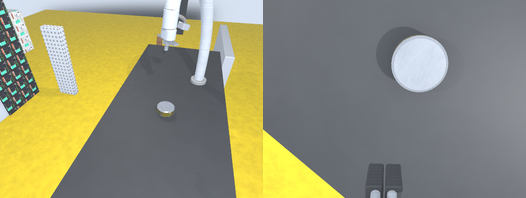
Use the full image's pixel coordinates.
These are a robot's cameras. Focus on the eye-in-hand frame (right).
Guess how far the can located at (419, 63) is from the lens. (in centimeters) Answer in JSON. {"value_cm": 34.6}
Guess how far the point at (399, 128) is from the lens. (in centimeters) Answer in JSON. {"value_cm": 41.7}
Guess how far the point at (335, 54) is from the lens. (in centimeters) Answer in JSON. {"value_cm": 37.9}
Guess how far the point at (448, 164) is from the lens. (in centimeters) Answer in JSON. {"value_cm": 43.7}
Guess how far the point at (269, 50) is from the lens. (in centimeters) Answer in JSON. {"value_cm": 38.0}
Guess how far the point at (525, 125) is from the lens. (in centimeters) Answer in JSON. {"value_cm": 41.0}
